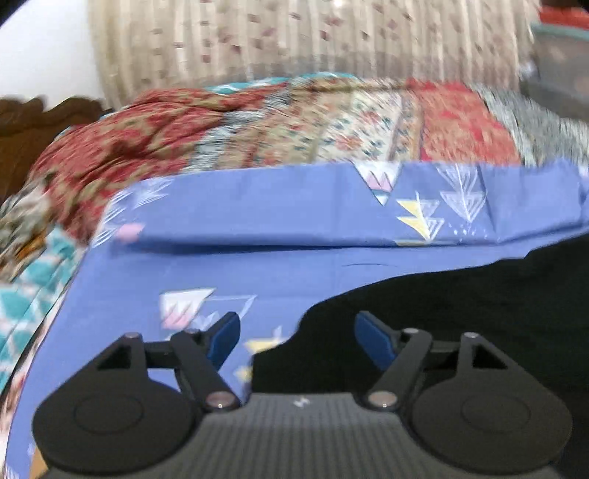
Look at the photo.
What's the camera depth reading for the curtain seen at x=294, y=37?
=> 837 mm
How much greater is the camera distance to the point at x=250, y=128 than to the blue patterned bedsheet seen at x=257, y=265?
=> 144 mm
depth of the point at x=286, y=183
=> 421 mm
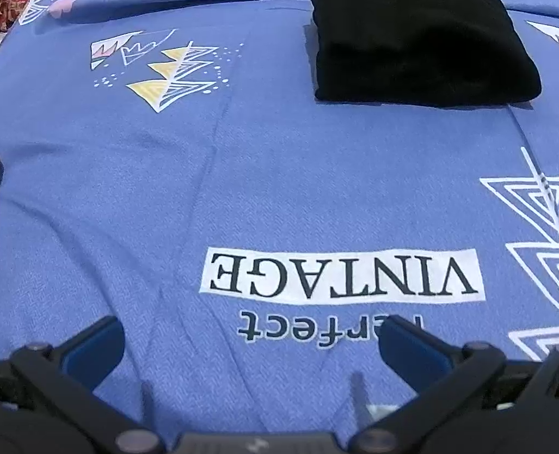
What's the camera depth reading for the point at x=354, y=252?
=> 233 mm
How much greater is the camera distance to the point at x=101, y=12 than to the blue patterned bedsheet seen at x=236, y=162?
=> 243 mm
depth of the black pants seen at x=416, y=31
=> 272 mm
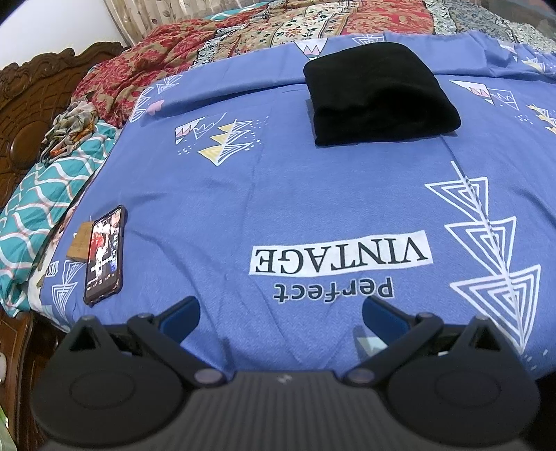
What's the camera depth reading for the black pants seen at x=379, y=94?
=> 253 mm
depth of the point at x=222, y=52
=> 563 mm
